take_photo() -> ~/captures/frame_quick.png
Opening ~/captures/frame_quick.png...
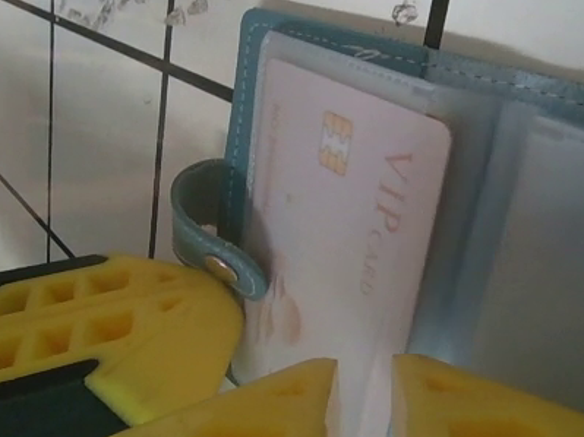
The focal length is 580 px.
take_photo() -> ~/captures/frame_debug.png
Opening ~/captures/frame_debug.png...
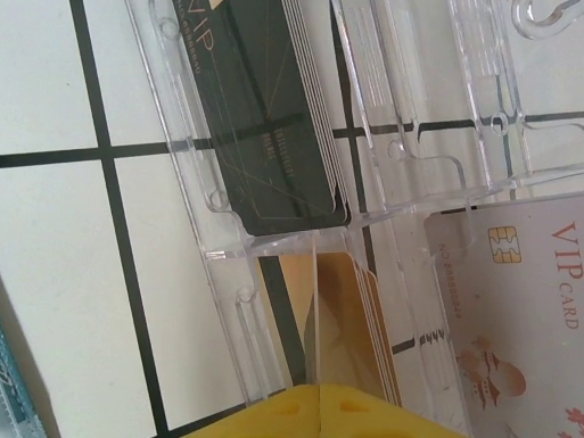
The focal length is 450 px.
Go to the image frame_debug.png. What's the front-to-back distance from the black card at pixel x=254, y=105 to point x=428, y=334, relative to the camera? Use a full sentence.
The extra depth of point x=428, y=334 over the black card at pixel x=254, y=105 is 6.8 centimeters.

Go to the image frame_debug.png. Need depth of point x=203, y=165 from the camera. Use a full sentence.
The camera sees point x=203, y=165 at a depth of 16.5 centimeters.

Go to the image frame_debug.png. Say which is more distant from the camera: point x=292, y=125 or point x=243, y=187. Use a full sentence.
Seen from the camera, of point x=292, y=125 and point x=243, y=187 the further one is point x=243, y=187.

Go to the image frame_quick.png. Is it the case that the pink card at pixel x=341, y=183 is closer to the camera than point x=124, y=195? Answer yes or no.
Yes.

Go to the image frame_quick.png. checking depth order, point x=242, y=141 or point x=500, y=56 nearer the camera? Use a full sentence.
Comparing point x=242, y=141 with point x=500, y=56, the nearer to the camera is point x=500, y=56.

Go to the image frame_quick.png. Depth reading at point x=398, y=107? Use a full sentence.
Point x=398, y=107 lies at roughly 9.8 centimeters from the camera.

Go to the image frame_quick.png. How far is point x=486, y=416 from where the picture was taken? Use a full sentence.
Along the camera's viewing axis, point x=486, y=416 is 7.0 centimeters out.

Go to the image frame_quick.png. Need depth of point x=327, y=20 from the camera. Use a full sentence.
The scene depth at point x=327, y=20 is 12.6 centimeters.

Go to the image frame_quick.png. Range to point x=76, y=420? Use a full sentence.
Point x=76, y=420 is at a depth of 12.7 centimeters.

